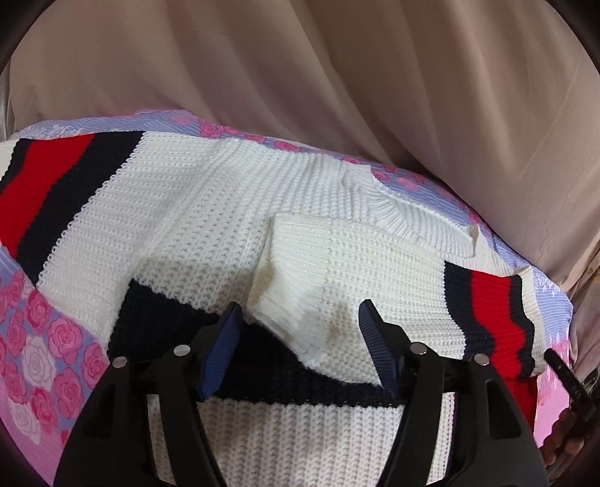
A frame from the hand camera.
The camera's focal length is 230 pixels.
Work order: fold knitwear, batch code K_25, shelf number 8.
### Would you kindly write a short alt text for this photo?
A gripper reaches over a partly folded knit sweater lying on floral fabric.

### Which sits further from the lens, the beige cloth located at x=338, y=75 or the point at x=105, y=199?
beige cloth located at x=338, y=75

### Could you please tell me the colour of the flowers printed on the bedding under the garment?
Mostly pink, with some white

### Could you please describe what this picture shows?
A white knit garment with dark and red stripes lies with one sleeve folded across it on a floral cloth, with two dark gripper jaws in front and beige fabric behind.

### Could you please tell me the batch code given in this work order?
The batch code is K_25.

